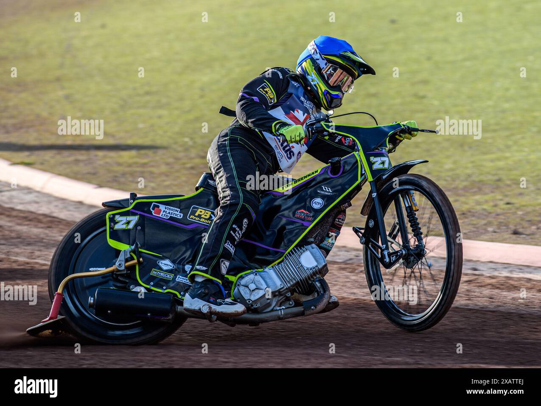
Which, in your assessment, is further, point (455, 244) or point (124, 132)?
point (124, 132)

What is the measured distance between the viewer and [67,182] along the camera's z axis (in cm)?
934

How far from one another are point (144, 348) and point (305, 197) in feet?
4.58

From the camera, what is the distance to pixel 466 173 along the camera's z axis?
31.5ft

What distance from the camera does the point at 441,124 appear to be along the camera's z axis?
1151 centimetres

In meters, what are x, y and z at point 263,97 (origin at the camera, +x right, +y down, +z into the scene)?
(-0.04, -0.67, 4.83)

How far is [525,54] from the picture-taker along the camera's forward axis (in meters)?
14.9

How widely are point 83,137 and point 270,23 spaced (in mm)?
8967

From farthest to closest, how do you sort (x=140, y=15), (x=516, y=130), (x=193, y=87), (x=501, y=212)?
1. (x=140, y=15)
2. (x=193, y=87)
3. (x=516, y=130)
4. (x=501, y=212)

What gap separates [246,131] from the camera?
5004mm

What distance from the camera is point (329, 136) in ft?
17.5

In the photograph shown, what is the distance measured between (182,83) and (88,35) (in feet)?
20.8

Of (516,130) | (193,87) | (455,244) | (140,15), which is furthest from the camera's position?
(140,15)

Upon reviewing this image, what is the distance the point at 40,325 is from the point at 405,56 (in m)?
12.3

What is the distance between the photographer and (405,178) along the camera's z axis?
16.0 feet

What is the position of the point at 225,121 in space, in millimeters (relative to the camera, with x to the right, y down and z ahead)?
(-751, -1350, 12545)

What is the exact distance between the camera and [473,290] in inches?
242

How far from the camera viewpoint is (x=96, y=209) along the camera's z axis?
8613 millimetres

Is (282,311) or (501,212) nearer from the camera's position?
(282,311)

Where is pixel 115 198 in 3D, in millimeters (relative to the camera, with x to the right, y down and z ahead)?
(-1776, -56, 8676)

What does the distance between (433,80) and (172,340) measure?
10.4m

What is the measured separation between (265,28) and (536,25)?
21.2 ft

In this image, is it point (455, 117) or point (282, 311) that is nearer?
point (282, 311)
